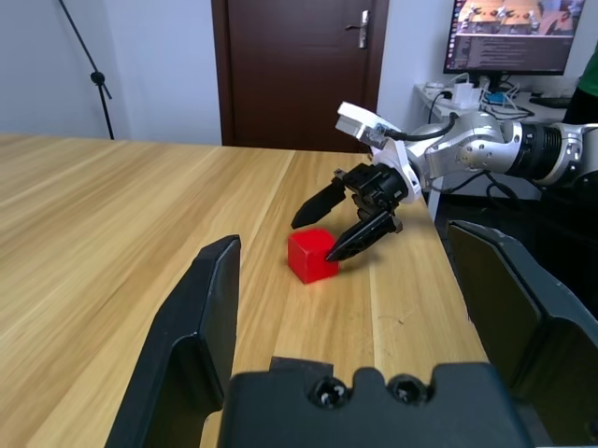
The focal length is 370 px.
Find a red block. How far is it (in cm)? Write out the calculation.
Location: (308, 247)
Opposite edges: (307, 231), (316, 280)
Size in the image = √((316 − 307)² + (280 − 231)²) = 50 px
Physical size ≈ 5.3 cm
Depth = focal length × physical size ÷ size in the image = 370 × 5.3 ÷ 50 = 39.2 cm
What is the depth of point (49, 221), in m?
0.462
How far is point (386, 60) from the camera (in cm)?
173.9
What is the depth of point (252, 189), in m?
0.576
